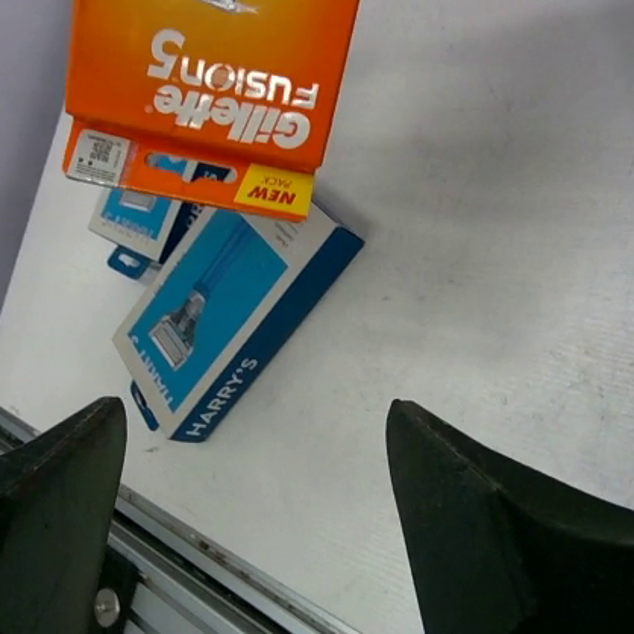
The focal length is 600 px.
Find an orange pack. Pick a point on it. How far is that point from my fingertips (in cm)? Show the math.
Where the fingertips would meet: at (244, 404), depth ~ 14.9 cm
Orange pack: at (204, 64), depth ~ 21.5 cm
Forward = object depth - fingertip depth = 21.5 - 14.9 = 6.6 cm
Right of the fingertips ~ -1.6 cm
Down from the fingertips ~ -11.4 cm
Distance = sqrt(forward**2 + right**2 + down**2) = sqrt(6.6**2 + (-1.6)**2 + (-11.4)**2) = 13.3 cm
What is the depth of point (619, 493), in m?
0.270
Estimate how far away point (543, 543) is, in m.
0.067
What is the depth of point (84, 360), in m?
0.565
